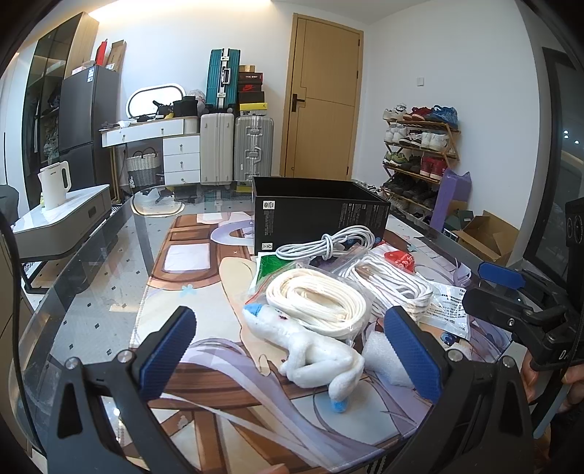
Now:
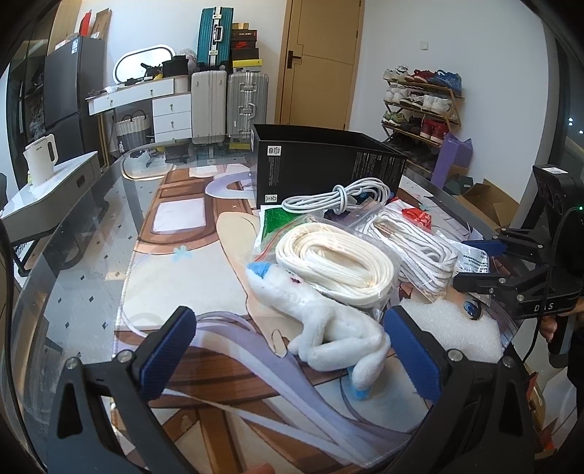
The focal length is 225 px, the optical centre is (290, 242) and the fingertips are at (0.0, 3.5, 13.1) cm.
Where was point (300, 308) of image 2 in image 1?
[286, 339]
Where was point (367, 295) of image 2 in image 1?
[340, 328]
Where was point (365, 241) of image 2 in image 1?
[343, 284]
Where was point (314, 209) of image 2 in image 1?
[303, 256]
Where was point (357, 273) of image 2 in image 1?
[333, 311]
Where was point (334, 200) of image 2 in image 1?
[321, 247]
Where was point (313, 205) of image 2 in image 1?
[303, 252]
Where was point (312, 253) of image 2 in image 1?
[296, 295]
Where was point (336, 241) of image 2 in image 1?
[317, 284]
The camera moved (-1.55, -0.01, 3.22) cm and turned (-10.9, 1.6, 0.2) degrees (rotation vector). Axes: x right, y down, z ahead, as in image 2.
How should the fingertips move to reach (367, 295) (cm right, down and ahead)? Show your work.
In image 1: (340, 328)
Lens distortion: small
With the camera's turn undone = (340, 328) rotated by (10.9, -1.6, -0.2) degrees = (331, 281)
Disparity in x = 331 - 367 = -36 px
Pixels from centre = 331 - 290 = 41 px
Depth = (focal length * move right - pixels from centre * move ahead) / disparity = (225 * (-1.55) - 41 * 3.22) / (-36) = (-348.75 - 132.02) / (-36) = -480.77 / (-36) = 13.4 cm
Right of the camera ~ 4.9 cm
Down from the camera ~ 3.3 cm
Offset = (right, down, depth) - fingertips = (4.9, 3.3, 13.4) - (0.0, 3.5, 13.1) = (4.9, -0.2, 0.3) cm
Between the fingers? maybe
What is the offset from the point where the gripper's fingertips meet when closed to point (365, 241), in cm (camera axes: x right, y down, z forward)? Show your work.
In image 1: (343, 284)
Lens distortion: small
With the camera's turn undone = (343, 284) rotated by (10.9, -1.6, -0.2) degrees = (336, 240)
Disparity in x = 336 - 365 = -29 px
Pixels from centre = 336 - 290 = 46 px
Depth = (focal length * move right - pixels from centre * move ahead) / disparity = (225 * (-1.55) - 46 * 3.22) / (-29) = (-348.75 - 148.12) / (-29) = -496.87 / (-29) = 17.1 cm
Right of the camera ~ 5.9 cm
Down from the camera ~ -0.1 cm
Offset = (right, down, depth) - fingertips = (5.9, -0.1, 17.1) - (0.0, 3.5, 13.1) = (5.9, -3.6, 4.0) cm
Between the fingers? no
